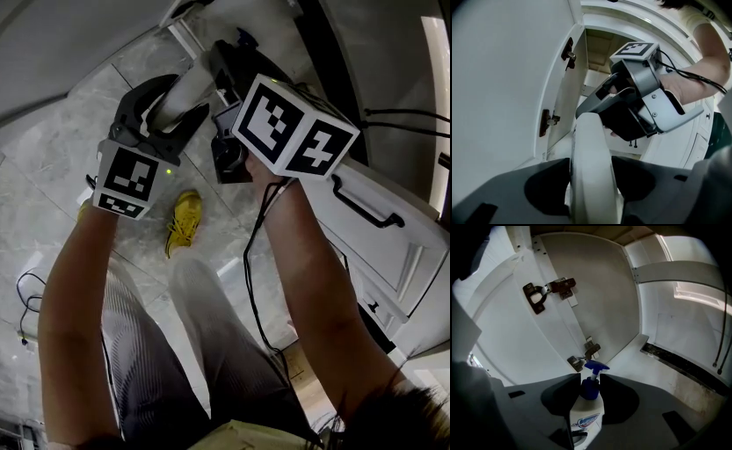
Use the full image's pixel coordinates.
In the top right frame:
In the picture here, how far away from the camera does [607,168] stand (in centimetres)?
6.3

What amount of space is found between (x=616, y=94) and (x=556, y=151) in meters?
0.279

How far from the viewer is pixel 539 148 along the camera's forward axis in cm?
14.3

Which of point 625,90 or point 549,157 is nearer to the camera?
point 625,90

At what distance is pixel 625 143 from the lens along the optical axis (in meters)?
0.632

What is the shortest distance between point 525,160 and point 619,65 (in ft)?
0.749

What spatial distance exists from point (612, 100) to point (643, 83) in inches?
1.72

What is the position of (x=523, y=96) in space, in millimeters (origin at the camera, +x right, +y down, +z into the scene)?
(-97, -24, 89)

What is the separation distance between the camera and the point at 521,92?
0.082m

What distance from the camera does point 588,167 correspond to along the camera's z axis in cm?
6.2

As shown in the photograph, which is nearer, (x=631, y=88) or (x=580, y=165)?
(x=580, y=165)

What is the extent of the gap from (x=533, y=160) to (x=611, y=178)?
0.547 feet

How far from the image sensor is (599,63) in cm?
50.5

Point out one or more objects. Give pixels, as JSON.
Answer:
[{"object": "white container", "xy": [591, 141]}, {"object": "open door", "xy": [499, 80]}]

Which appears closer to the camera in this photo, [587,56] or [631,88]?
[631,88]

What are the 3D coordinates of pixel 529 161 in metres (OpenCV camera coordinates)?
(-0.128, 0.099, 0.112)

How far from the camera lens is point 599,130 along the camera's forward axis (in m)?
0.094

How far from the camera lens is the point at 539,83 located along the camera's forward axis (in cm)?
11.5
